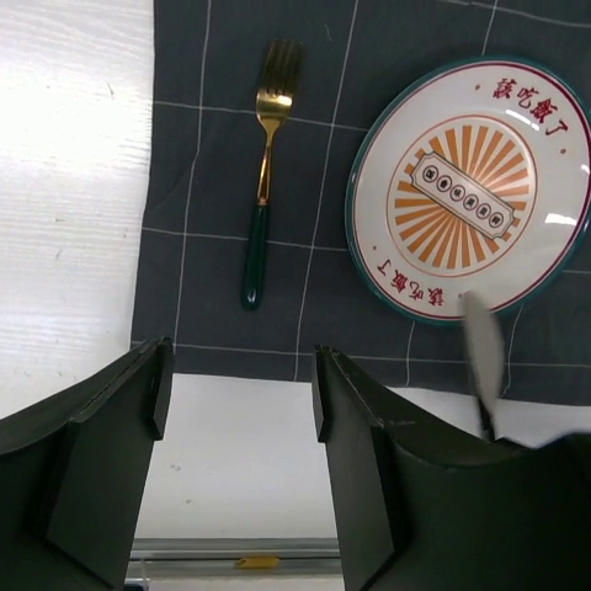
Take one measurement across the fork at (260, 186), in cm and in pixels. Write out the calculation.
Physical size ~ 18.1 cm
Opposite edges: (241, 299), (285, 41)
Size in the image = sqrt((285 - 241)**2 + (299 - 41)**2) = 262 px
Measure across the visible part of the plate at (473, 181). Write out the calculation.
Physical size ~ 19.4 cm
Opposite edges: (443, 67), (499, 311)
Size in the image = sqrt((499 - 443)**2 + (311 - 67)**2) = 250 px
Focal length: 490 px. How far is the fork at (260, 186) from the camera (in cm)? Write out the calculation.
Depth = focal length * physical size / size in the image = 490 * 18.1 / 262 = 33.9 cm
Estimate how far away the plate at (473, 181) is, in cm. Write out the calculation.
Depth = focal length * physical size / size in the image = 490 * 19.4 / 250 = 38.0 cm
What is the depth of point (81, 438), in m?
0.09
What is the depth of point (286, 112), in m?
0.33
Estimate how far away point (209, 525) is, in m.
0.46
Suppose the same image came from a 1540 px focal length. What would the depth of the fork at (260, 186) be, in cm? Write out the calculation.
Depth = focal length * physical size / size in the image = 1540 * 18.1 / 262 = 106.4 cm
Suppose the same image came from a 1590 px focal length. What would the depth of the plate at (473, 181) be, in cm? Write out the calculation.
Depth = focal length * physical size / size in the image = 1590 * 19.4 / 250 = 123.4 cm
